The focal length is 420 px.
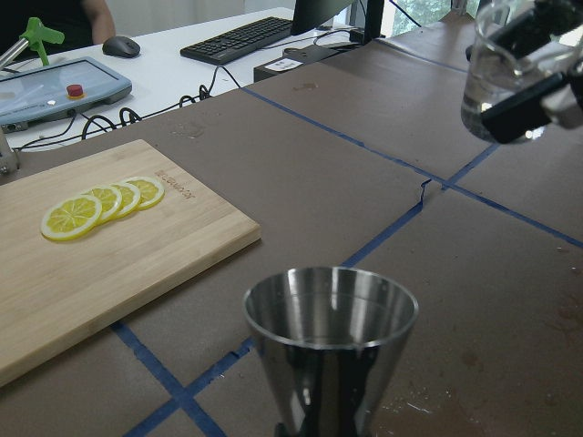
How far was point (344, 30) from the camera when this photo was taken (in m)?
1.359

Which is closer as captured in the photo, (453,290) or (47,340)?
(47,340)

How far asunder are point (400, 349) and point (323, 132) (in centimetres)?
53.3

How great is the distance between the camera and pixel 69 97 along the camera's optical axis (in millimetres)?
840

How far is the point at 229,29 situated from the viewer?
134.2cm

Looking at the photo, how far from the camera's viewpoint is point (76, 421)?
283 millimetres

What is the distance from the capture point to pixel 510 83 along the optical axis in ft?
0.685

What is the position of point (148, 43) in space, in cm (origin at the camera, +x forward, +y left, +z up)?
(121.6, 41.1, 51.1)

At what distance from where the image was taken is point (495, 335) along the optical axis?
1.154 feet

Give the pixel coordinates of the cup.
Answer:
(498, 82)

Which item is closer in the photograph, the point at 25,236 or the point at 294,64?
the point at 25,236

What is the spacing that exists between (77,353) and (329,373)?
0.940ft

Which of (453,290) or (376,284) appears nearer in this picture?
(376,284)

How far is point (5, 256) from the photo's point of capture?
14.81 inches

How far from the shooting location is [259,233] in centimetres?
42.9

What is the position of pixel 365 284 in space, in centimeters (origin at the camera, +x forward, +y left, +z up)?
(14.4, -2.5, -2.2)

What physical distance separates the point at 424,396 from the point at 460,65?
0.770m
